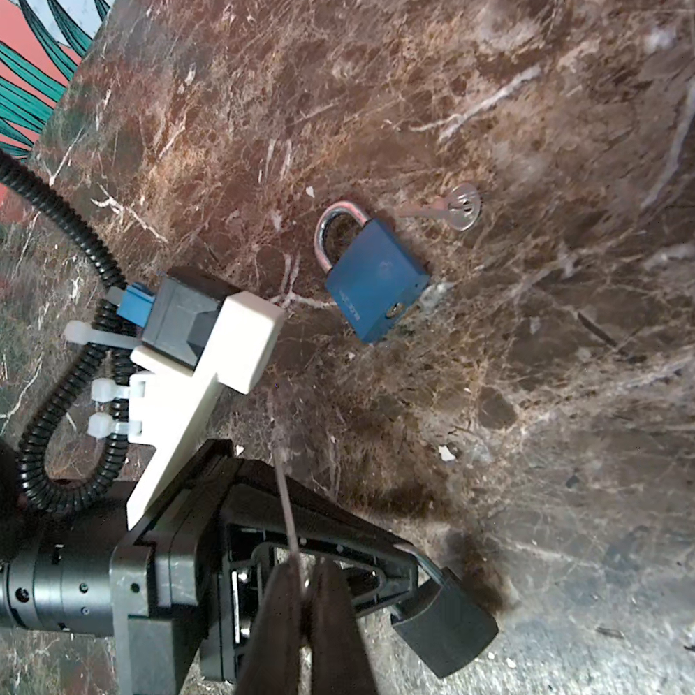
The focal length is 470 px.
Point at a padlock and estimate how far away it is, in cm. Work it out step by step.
Pixel: (378, 278)
Edge pixels: (330, 293), (395, 237)
Apparent size = sqrt((395 - 330)**2 + (293 - 237)**2) = 86 px
Physical size ~ 4.3 cm
Depth = focal length * physical size / apparent size = 470 * 4.3 / 86 = 23.5 cm
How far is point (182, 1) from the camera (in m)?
0.396
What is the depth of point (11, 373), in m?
0.667
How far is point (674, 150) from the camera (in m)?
0.162
